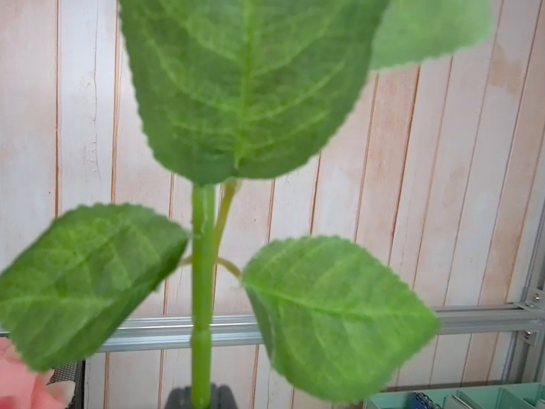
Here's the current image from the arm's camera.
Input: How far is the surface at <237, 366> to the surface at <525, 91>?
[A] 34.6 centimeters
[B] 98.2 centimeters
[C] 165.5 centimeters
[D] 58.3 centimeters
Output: D
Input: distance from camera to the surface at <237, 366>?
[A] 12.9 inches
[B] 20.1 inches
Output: B
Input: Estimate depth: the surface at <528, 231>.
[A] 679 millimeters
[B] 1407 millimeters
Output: A
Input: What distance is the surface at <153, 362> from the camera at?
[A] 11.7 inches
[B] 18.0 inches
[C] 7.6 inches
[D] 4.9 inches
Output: B
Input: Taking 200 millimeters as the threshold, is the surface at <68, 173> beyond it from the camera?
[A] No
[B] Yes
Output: B
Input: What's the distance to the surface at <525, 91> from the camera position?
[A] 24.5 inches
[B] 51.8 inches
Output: A
